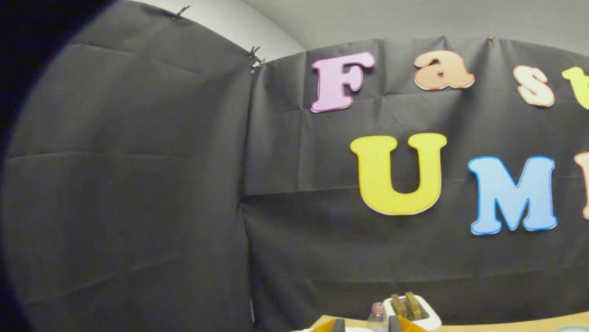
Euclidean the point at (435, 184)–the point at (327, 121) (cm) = 56.0
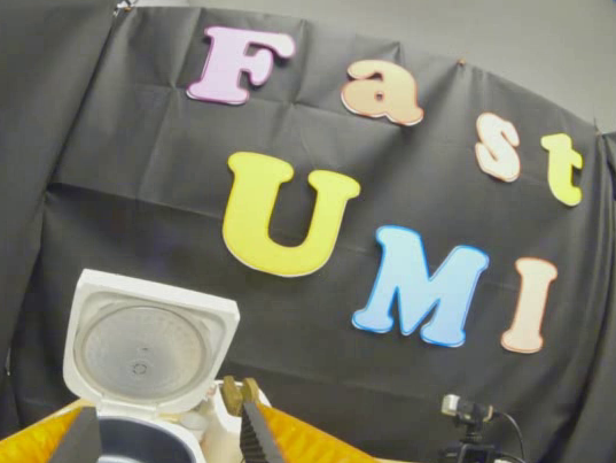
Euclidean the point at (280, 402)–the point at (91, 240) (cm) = 79.3
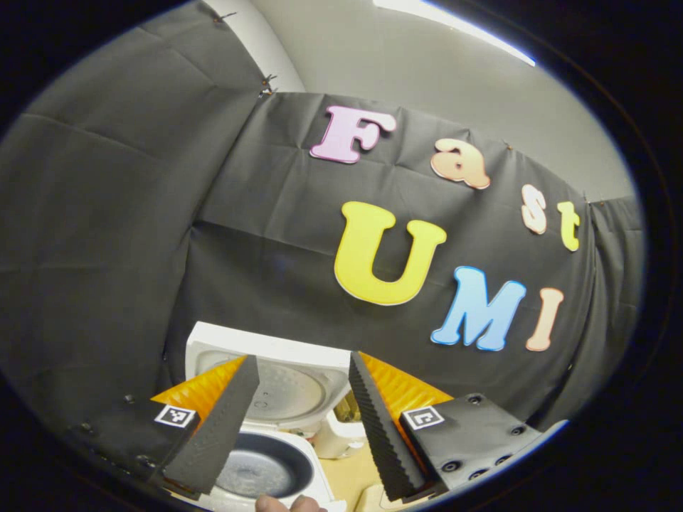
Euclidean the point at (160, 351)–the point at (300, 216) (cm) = 82.9
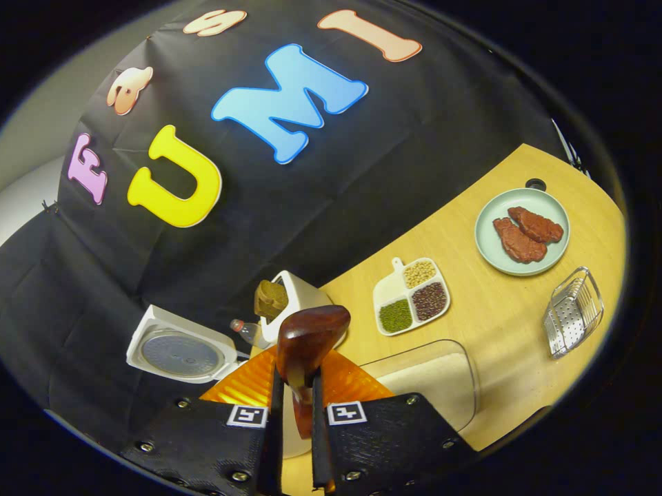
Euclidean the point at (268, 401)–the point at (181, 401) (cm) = 3.8
